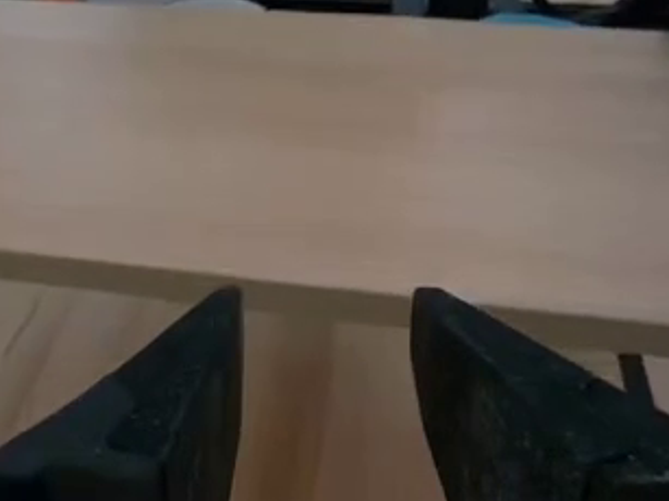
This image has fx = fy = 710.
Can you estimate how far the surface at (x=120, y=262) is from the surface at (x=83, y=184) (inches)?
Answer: Just about 1.6 inches.
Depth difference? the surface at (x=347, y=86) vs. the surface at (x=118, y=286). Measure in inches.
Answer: 3.0 inches, approximately.
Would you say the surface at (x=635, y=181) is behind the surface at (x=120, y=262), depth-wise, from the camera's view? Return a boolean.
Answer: True
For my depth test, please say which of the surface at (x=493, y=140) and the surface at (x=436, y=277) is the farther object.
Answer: Farther: the surface at (x=493, y=140)
